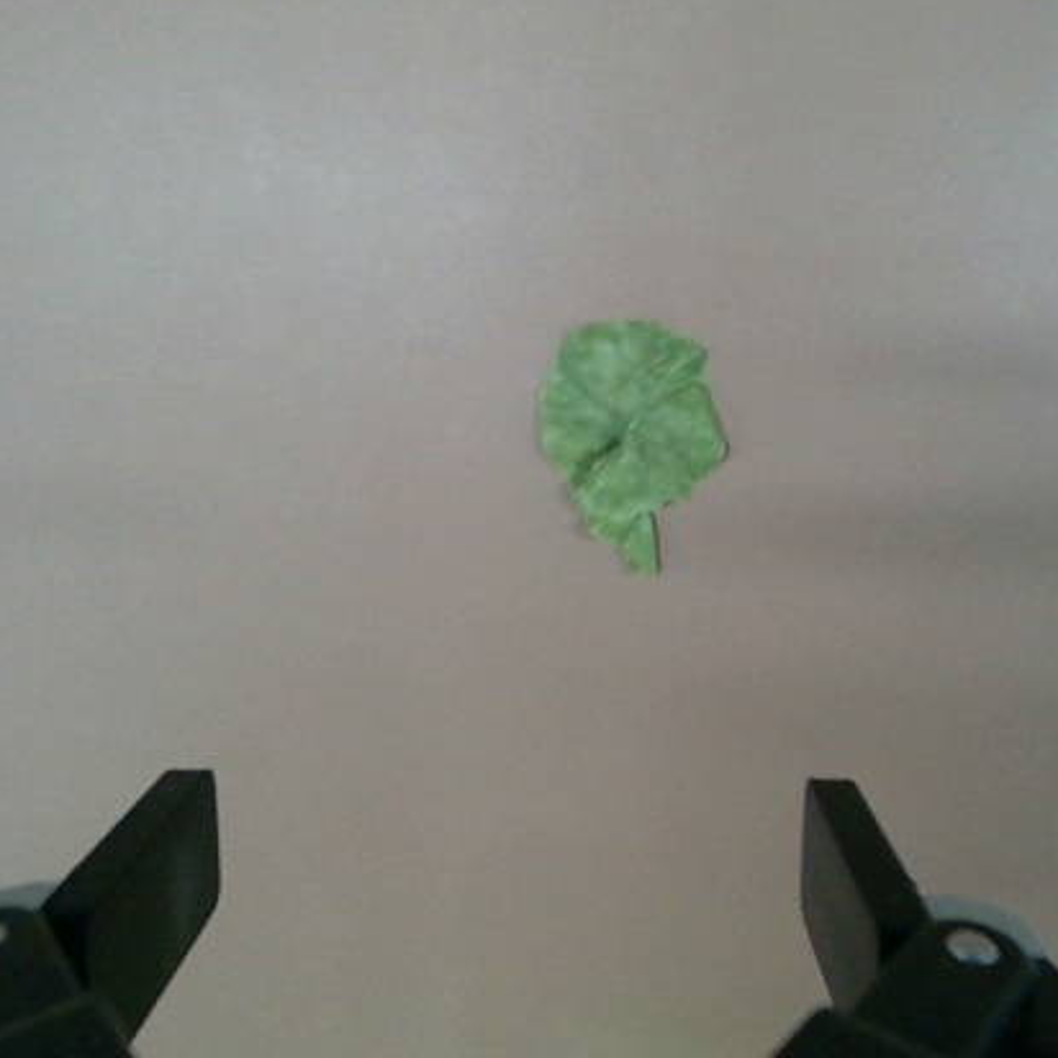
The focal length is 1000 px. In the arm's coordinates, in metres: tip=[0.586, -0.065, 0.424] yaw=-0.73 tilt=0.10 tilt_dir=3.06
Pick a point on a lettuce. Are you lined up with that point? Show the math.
Lettuce: pixel (627, 432)
Going straight down, the gripper lands at: (613, 454)
Offset right in the image: about 0.009 m
Offset up in the image: about 0.013 m
Image right, in the arm's axes = (cos(yaw), sin(yaw)) = (cos(-0.73), sin(-0.73)) = (0.745, -0.667)
Image up, in the arm's axes = (-sin(yaw), cos(yaw)) = (0.667, 0.745)
Move = offset right * image right + offset up * image up = 0.009 * (0.745, -0.667) + 0.013 * (0.667, 0.745) = (0.015, 0.004) m
Goal = tip + move = (0.586, -0.065) + (0.015, 0.004) = (0.601, -0.061) m
Distance to move = sqrt(0.015^2 + 0.004^2) = 0.016 m
Lined up (within 0.02 m)? 0.016 < 0.02, so yes
